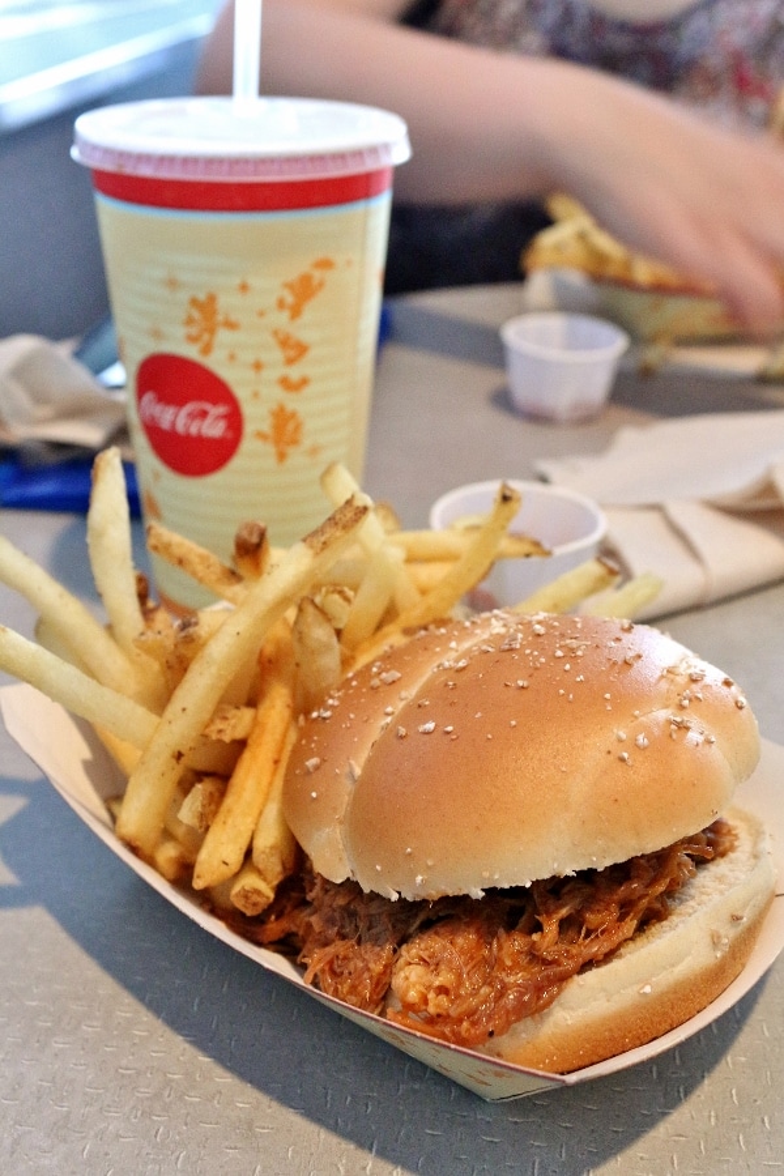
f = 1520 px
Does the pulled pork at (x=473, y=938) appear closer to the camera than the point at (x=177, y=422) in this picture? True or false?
True

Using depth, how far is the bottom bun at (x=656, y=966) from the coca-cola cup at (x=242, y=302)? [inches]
9.1 in

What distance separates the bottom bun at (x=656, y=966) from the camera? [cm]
33.5 cm

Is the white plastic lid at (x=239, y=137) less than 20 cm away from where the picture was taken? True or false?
False

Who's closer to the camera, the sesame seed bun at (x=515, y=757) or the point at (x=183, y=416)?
The sesame seed bun at (x=515, y=757)

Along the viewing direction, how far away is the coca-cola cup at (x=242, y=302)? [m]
0.456 m

